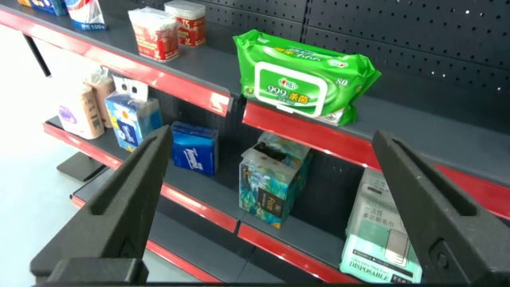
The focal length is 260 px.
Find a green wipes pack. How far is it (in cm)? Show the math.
Location: (307, 76)
Edge pixels: (239, 64), (364, 93)
Size in pixels = √((364 − 239)² + (93 − 64)²) = 128 px
Actual size ≈ 19.4 cm
Distance = focal length × actual size ÷ size in pixels = 260 × 19.4 ÷ 128 = 39.4 cm
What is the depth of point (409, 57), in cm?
56.9
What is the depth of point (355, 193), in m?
0.818
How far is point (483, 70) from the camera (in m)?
0.525
